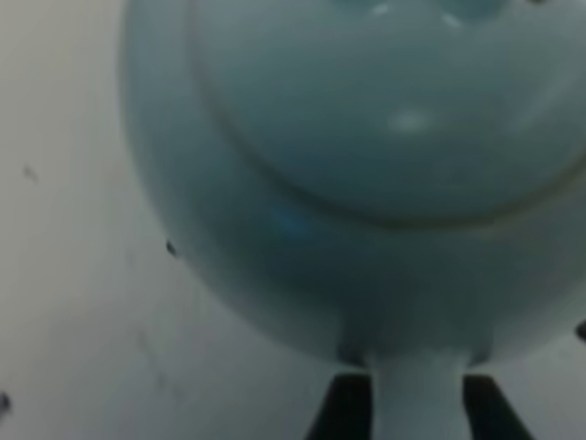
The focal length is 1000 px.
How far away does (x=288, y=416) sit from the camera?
26.0 cm

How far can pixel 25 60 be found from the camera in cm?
28.8

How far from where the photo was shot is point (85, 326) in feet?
0.889

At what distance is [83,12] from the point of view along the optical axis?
289 mm

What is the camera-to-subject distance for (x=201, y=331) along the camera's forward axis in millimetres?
267

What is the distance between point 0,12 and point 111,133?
5.0cm

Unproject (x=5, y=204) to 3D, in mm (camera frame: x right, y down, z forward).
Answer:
(-76, -5, 281)

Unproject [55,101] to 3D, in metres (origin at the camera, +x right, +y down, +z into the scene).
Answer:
(-0.065, -0.033, 0.285)

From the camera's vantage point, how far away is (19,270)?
276mm

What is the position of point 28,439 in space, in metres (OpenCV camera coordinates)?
(-0.066, 0.055, 0.268)

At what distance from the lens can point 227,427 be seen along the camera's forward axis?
26.2 centimetres

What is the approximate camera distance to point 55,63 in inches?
11.31

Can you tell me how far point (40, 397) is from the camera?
0.270m

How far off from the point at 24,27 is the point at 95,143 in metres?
0.041

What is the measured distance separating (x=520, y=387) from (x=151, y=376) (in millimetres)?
94

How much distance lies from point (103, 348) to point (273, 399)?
46 mm
